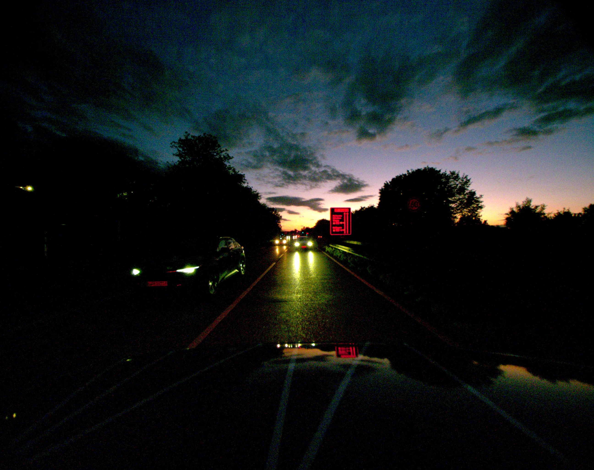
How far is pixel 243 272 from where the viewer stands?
859 centimetres

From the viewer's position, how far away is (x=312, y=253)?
1874 centimetres

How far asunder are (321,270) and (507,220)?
34307 millimetres

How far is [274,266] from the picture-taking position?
11.6 meters

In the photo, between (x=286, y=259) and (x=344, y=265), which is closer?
(x=344, y=265)

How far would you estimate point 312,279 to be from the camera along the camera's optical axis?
7980 mm

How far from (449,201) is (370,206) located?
27.6 m

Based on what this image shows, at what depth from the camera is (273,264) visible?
12.6 meters

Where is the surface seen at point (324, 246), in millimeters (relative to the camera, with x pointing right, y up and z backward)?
(2955, -1026, -23115)

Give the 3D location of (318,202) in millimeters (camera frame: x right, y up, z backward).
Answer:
(2438, 4106, -24904)

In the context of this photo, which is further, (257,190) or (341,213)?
(257,190)

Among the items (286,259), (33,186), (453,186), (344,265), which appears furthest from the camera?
(453,186)

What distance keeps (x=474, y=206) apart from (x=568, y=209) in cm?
4520

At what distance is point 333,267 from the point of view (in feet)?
35.3

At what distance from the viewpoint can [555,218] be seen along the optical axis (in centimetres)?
4709

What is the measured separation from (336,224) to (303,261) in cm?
1289

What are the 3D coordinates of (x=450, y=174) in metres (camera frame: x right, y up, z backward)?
(21.12, 8.62, -28.88)

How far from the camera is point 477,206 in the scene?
1010 inches

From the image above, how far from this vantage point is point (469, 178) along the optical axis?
90.5 feet

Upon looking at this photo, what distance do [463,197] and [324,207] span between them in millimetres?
21548

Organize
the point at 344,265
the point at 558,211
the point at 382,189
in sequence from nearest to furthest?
the point at 344,265
the point at 382,189
the point at 558,211

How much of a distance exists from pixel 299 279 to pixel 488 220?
76906mm

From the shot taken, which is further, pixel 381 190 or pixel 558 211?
pixel 558 211
